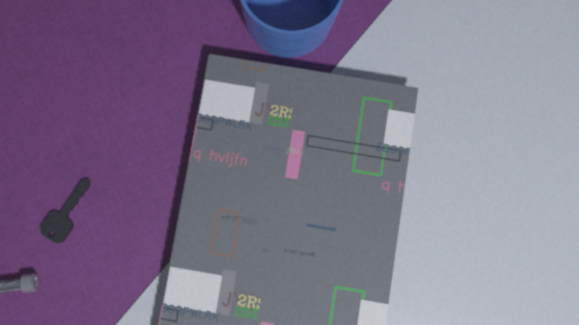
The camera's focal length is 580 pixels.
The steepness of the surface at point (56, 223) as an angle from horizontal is 0°.
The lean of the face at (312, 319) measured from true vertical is 90°.
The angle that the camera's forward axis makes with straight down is 7°.
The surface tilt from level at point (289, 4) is 0°.
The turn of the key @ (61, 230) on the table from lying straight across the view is 58°.
